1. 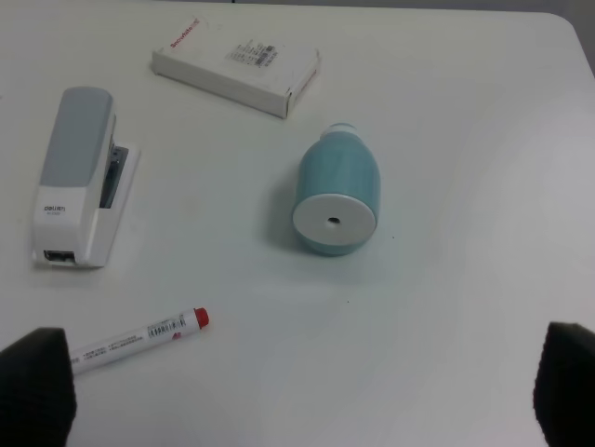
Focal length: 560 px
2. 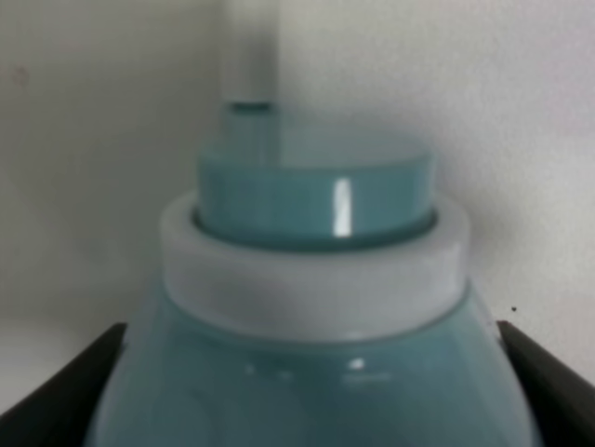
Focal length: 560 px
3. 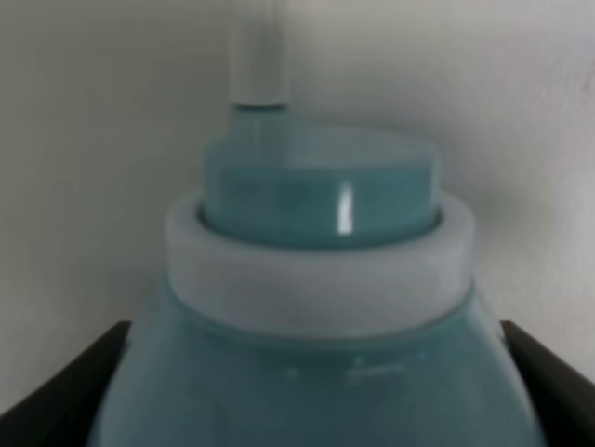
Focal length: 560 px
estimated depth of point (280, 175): 129 millimeters
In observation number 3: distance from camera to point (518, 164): 120 millimeters
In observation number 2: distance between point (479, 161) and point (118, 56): 80 millimeters
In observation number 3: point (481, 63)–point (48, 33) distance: 95 millimeters
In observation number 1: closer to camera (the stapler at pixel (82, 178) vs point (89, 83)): The stapler at pixel (82, 178)
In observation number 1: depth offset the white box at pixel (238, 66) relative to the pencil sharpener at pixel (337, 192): 164 millimeters
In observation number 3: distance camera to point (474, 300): 132 millimeters
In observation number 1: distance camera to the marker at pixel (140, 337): 396 millimeters
